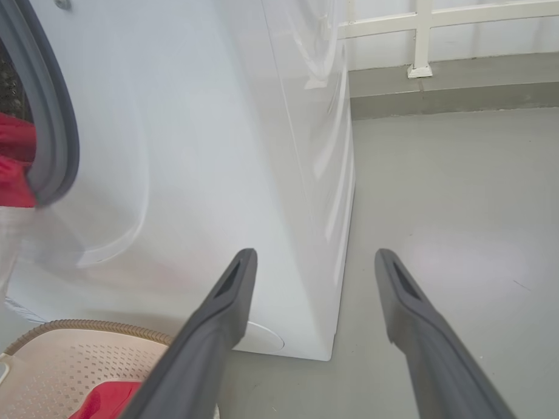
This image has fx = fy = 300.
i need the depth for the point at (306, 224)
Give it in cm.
26.6 centimetres.

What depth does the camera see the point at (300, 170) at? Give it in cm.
24.9 centimetres.

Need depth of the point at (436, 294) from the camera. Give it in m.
0.464 metres.

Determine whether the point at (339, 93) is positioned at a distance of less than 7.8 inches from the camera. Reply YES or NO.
NO.

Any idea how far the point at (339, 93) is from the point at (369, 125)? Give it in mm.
529 millimetres.

